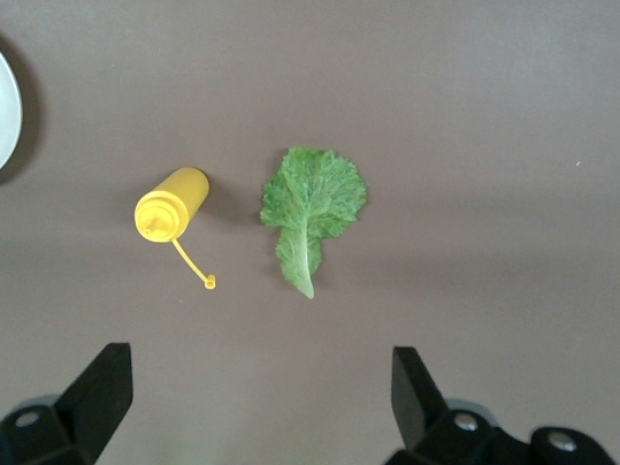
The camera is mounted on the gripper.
Aiming the tool tip at the green lettuce leaf at (x=313, y=197) without moving forward requires three centimetres right and two centimetres up.
For the TCP to aim directly at the yellow squeeze bottle at (x=166, y=210), the required in-plane correction is ten centimetres left and two centimetres up.
From the lens, the green lettuce leaf at (x=313, y=197) is about fifty-one centimetres away.
